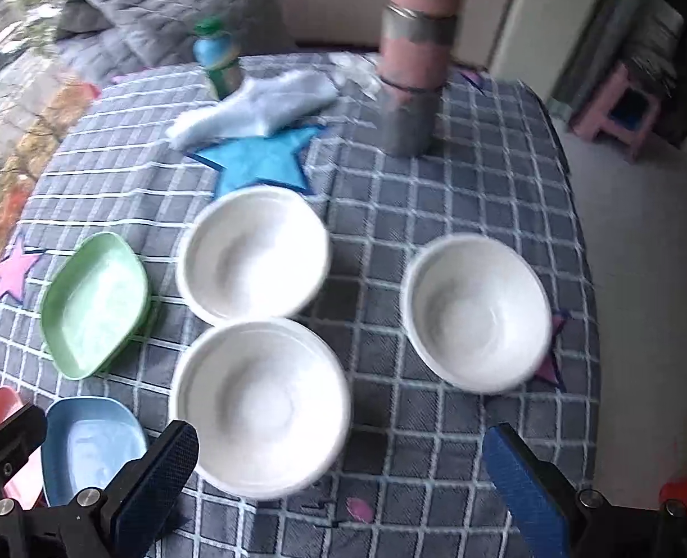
which one is more distant pixel [276, 440] or pixel [375, 250]
Options: pixel [375, 250] | pixel [276, 440]
Answer:
pixel [375, 250]
What depth does the camera see pixel [626, 336] at?
Options: 84.9 cm | 40.4 cm | 178.5 cm
Answer:
84.9 cm
i need the depth for pixel [214, 78]
Options: 211.4 cm | 67.3 cm | 38.0 cm | 119.3 cm
Answer:
38.0 cm
Please verify whether the lens is less than 60 cm from pixel [506, 301].
Options: Yes | No
Answer:
Yes
Is the camera more than 45 cm away from pixel [618, 236]?
Options: No | Yes
Answer:
Yes
Find the depth of pixel [395, 504].
Options: 12.0 cm | 3.3 cm | 22.8 cm | 6.3 cm
Answer:
22.8 cm
